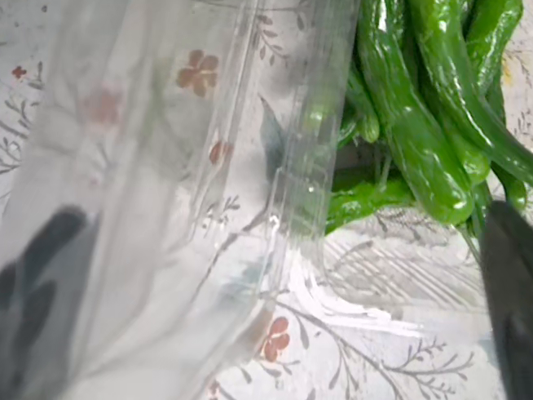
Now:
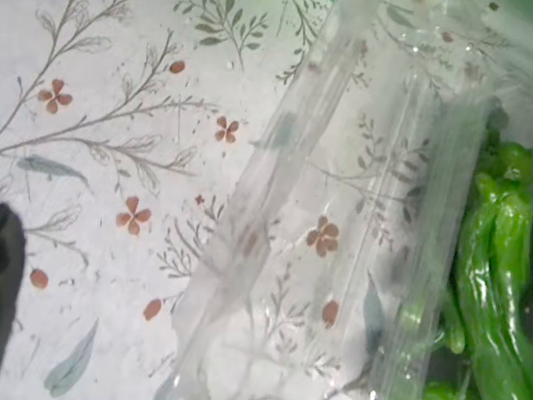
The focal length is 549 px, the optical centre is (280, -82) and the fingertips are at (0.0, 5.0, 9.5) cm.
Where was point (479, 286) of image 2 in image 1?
[386, 51]
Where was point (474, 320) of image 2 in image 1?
[385, 89]
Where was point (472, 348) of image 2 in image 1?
[386, 122]
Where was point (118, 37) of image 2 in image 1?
out of view
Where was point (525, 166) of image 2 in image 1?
out of view
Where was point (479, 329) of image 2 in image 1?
[392, 96]
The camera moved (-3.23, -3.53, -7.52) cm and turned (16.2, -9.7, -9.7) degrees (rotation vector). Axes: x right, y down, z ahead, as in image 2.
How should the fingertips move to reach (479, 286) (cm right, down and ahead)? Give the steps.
Same point in image 1: (386, 51)
Lens distortion: small, but non-square pixels can throw off triangulation
Depth ≈ 25.3 cm
Right of the camera ≈ 9.2 cm
Down from the camera ≈ 15.9 cm
Offset = (right, down, depth) − fingertips = (9.2, 15.9, 25.3) − (0.0, 5.0, 9.5) = (9.2, 10.9, 15.8) cm
Between the fingers? no
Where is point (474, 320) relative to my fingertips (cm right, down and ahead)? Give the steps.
Same point in image 1: (385, 89)
Lens distortion: small, but non-square pixels can throw off triangulation
Depth ≈ 25.0 cm
Right of the camera ≈ 8.9 cm
Down from the camera ≈ 17.2 cm
Offset = (right, down, depth) − fingertips = (8.9, 17.2, 25.0) − (0.0, 5.0, 9.5) = (8.9, 12.2, 15.5) cm
Between the fingers? no
